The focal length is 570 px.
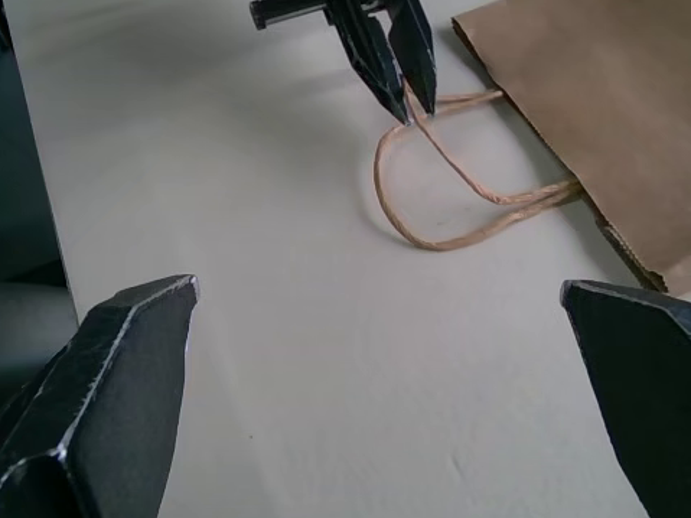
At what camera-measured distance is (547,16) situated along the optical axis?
325 mm

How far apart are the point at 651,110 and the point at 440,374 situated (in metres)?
0.181

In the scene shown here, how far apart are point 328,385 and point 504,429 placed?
69mm

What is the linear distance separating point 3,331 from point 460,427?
32.1 centimetres

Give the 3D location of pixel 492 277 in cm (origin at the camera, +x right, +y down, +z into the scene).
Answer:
(6.4, 0.8, 25.0)

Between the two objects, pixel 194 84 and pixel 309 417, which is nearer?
pixel 309 417

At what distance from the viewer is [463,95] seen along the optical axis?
0.307 meters

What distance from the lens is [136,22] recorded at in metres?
0.327

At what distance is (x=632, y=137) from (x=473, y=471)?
0.602ft

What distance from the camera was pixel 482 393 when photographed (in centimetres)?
22.5

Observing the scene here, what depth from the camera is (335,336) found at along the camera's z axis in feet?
0.770

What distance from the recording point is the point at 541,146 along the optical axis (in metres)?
0.294

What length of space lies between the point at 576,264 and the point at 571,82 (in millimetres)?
110

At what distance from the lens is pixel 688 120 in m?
0.283

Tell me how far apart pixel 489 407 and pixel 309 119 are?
164 mm

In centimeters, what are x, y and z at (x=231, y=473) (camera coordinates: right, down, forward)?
(-4.1, 7.7, 20.7)

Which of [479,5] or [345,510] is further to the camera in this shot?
[479,5]

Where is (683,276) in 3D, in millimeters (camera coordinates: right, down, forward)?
(145, 7, 246)

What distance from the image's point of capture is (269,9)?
27.2cm

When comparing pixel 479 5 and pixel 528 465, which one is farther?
pixel 479 5

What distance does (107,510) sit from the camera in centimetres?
6.4
